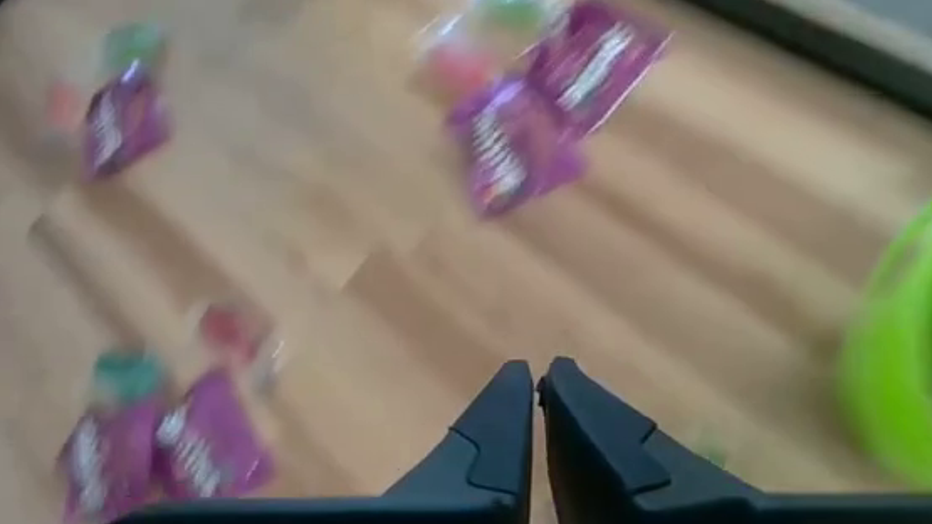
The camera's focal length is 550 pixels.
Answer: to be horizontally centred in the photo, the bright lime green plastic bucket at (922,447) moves left.
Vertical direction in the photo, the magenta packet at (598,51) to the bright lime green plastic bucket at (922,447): down.
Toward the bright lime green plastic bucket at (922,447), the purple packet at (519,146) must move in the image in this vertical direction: down.
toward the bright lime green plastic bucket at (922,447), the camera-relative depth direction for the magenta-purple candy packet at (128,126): closer
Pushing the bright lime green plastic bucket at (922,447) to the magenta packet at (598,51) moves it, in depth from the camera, farther
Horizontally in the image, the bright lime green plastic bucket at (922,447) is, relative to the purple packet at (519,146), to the right.
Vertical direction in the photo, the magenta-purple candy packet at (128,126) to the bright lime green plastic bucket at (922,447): down.
